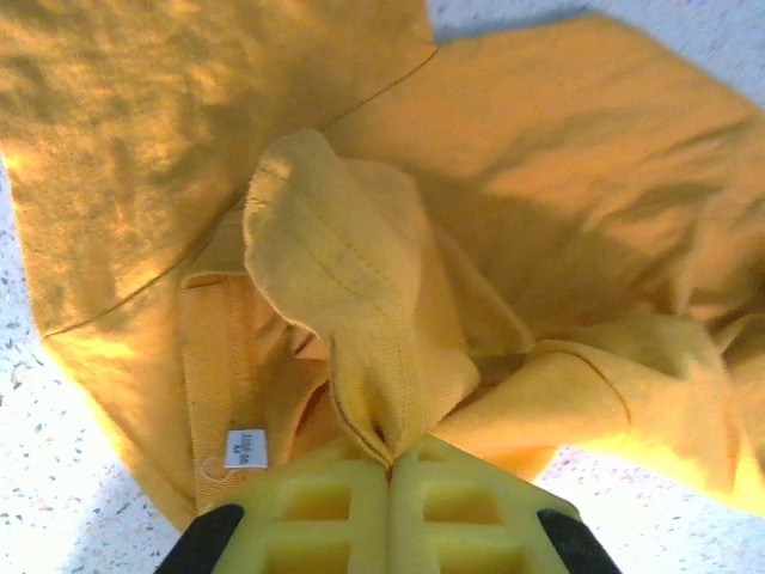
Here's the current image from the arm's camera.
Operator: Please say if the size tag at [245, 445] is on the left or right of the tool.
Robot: left
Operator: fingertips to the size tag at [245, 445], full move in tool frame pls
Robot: left: 5.4 cm / down: 5.9 cm / forward: 5.9 cm
